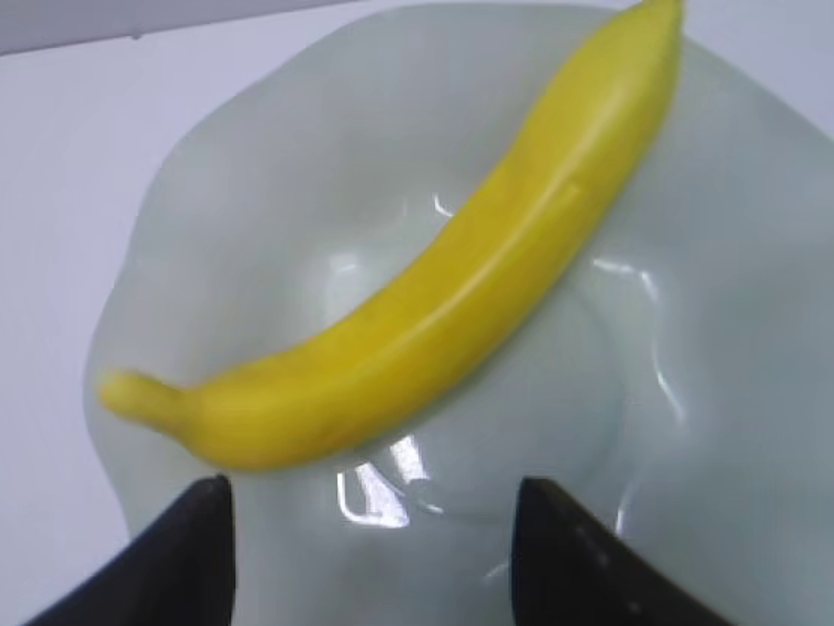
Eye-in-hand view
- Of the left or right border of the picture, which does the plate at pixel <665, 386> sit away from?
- Left
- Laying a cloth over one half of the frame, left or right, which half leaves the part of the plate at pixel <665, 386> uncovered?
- Left
